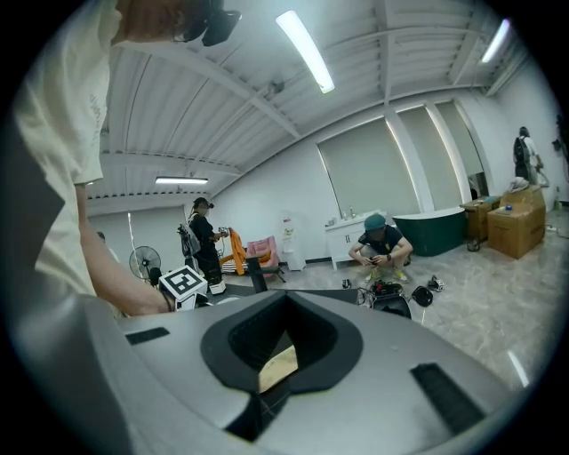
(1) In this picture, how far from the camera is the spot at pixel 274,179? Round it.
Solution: about 337 centimeters
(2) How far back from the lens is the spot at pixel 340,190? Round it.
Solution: about 268 centimeters
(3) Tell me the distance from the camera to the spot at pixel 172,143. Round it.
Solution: about 175 centimeters
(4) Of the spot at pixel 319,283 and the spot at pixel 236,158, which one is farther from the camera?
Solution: the spot at pixel 236,158
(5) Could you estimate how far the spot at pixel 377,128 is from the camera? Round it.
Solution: about 207 centimeters
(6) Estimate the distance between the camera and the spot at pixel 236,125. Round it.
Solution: about 202 centimeters
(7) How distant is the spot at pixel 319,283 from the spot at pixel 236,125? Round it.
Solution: about 310 centimeters
